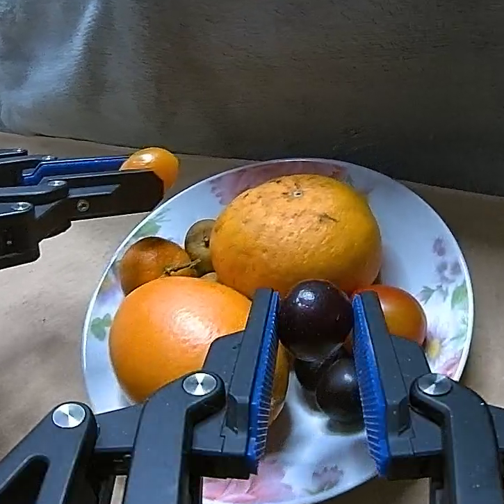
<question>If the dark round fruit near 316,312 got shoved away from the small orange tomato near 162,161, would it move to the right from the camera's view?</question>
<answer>yes</answer>
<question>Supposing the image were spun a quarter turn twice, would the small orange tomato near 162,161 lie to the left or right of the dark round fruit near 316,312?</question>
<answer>right</answer>
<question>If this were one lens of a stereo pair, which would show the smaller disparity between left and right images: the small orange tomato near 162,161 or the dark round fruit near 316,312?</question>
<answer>the small orange tomato</answer>
